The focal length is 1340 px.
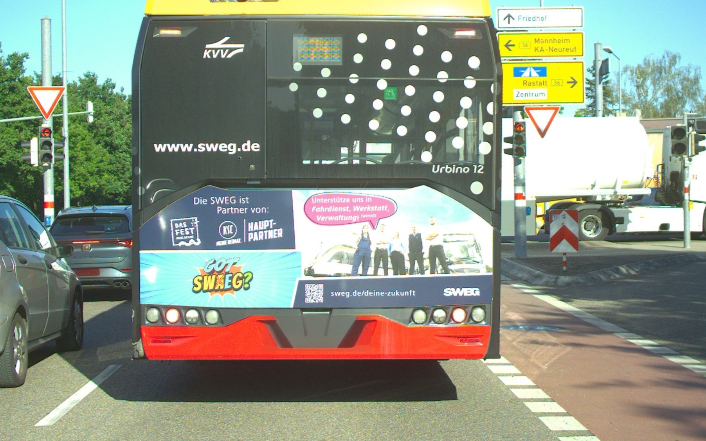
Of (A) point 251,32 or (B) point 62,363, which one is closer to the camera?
(A) point 251,32

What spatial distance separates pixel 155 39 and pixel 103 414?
2616 mm

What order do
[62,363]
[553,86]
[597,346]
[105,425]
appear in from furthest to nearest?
[553,86] → [597,346] → [62,363] → [105,425]

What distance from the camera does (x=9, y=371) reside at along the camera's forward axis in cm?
1063

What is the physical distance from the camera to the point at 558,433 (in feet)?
28.4

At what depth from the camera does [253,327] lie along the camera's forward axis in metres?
9.09

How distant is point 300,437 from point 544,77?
2307 cm

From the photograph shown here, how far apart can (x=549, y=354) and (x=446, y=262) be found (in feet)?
14.4

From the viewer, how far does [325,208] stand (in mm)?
9429

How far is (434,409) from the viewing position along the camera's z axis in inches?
383

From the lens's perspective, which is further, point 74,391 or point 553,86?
point 553,86

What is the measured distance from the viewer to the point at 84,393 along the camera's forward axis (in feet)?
34.8

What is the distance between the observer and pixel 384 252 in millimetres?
9042

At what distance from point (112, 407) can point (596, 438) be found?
3.49 metres

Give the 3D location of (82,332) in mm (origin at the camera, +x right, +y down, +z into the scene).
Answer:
(-2668, 1094, 13227)

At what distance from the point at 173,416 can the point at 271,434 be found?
2.74 ft

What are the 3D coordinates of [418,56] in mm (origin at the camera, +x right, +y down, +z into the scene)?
(440, -1100, 9033)

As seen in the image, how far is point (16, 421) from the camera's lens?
9254mm

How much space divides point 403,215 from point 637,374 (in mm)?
3649

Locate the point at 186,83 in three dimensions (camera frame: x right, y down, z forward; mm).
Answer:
(-1126, -923, 9046)

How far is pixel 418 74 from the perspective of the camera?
8.92 meters

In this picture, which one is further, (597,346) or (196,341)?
(597,346)

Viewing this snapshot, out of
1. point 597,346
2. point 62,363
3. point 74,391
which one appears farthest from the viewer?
point 597,346
